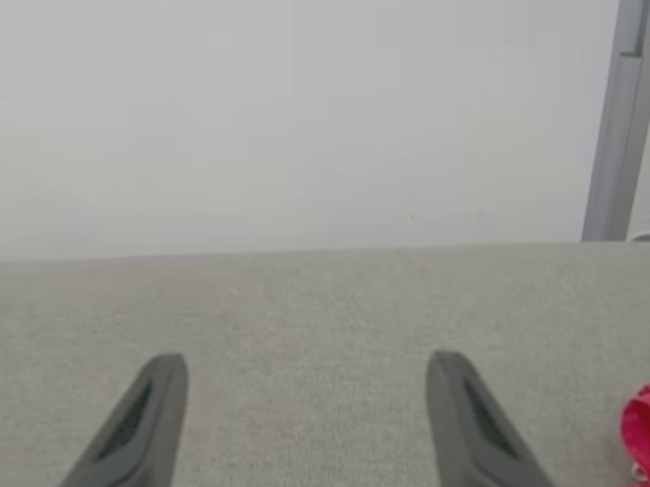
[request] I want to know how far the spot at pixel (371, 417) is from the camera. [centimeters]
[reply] Roughly 30.0cm.
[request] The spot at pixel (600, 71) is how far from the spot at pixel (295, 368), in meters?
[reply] Roughly 0.426m.
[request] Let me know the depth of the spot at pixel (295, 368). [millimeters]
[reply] Roughly 333mm.
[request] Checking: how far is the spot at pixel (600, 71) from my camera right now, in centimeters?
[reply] Roughly 58.6cm.
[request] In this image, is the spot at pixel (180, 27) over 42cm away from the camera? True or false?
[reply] True.
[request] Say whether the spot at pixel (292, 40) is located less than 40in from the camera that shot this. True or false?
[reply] True.
